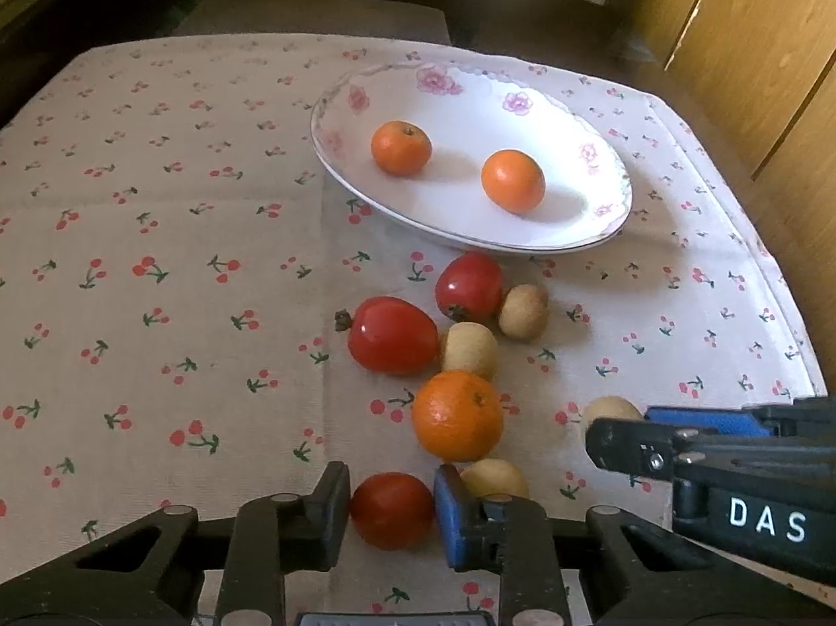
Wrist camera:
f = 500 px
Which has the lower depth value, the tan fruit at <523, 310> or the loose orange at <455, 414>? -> loose orange
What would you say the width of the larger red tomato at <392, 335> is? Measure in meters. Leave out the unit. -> 0.037
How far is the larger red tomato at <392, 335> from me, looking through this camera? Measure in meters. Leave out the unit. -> 0.187
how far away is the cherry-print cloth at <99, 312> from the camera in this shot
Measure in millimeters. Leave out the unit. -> 193
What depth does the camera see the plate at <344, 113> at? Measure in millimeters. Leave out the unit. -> 260
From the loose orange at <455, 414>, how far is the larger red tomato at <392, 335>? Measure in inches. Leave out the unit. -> 1.6
